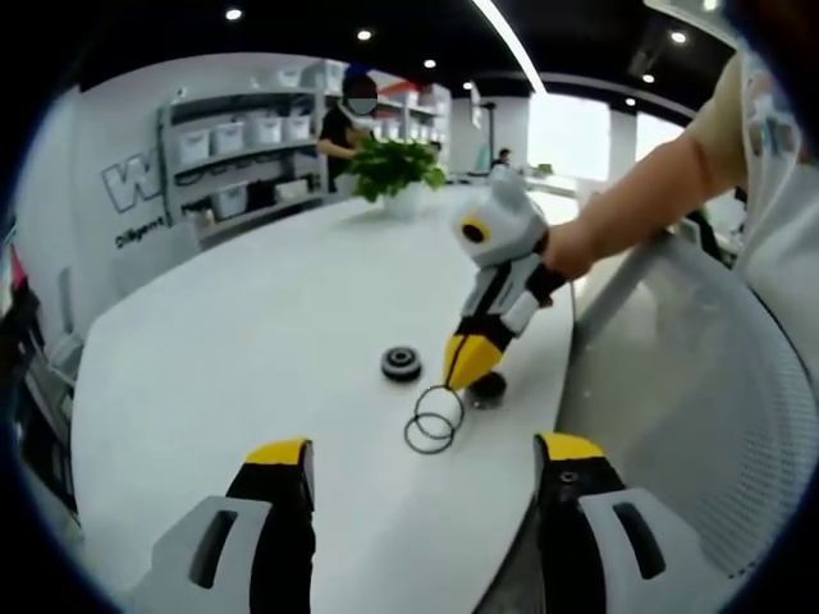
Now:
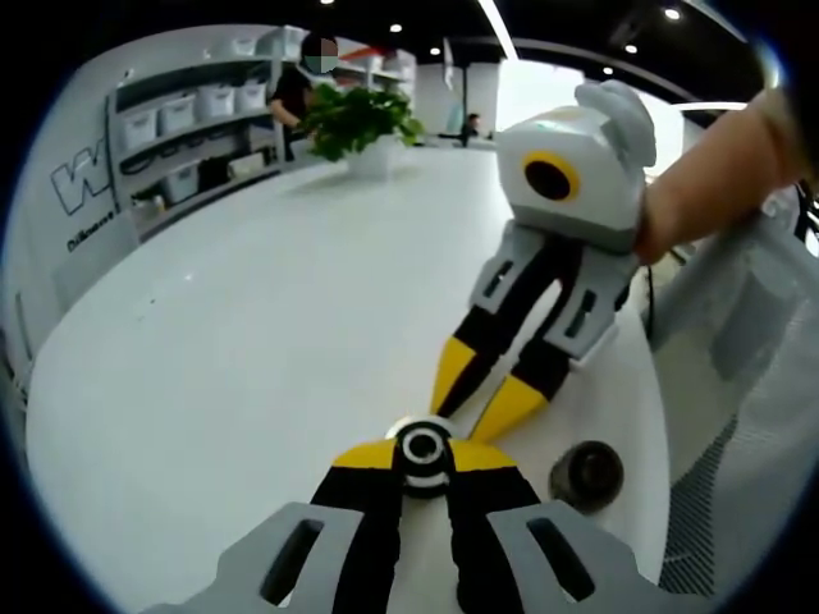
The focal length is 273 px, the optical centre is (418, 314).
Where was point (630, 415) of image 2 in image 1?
[533, 368]
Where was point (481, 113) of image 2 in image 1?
[513, 148]
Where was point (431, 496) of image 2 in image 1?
[403, 382]
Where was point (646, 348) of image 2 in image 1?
[567, 337]
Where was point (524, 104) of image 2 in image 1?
[552, 139]
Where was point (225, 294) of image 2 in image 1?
[296, 293]
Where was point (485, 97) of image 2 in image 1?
[517, 132]
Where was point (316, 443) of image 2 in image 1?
[352, 360]
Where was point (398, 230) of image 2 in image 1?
[415, 261]
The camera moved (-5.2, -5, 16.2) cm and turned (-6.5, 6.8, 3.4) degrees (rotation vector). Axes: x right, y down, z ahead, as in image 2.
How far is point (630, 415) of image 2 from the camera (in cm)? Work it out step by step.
In image 1: (533, 368)
Lens distortion: too large to triangulate
Depth ≈ 14.0 cm
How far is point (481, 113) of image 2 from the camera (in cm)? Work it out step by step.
In image 1: (513, 148)
Lens distortion: too large to triangulate
Depth ≈ 387.7 cm
